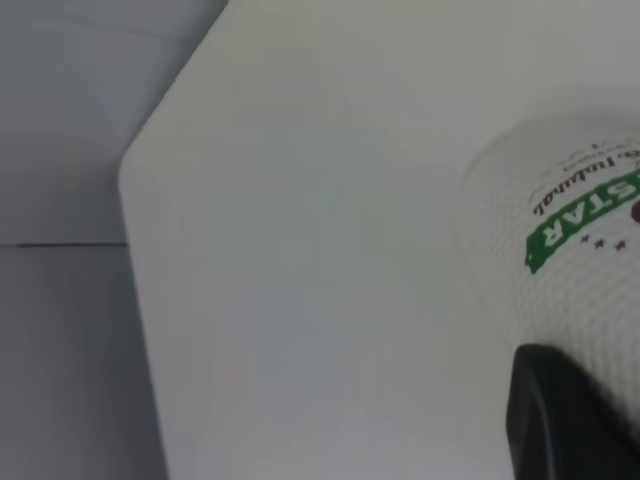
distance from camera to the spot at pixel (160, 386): 0.526m.
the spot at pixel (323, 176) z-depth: 0.340m.
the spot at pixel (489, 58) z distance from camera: 0.252m.
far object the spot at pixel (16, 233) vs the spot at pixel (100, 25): The spot at pixel (16, 233).
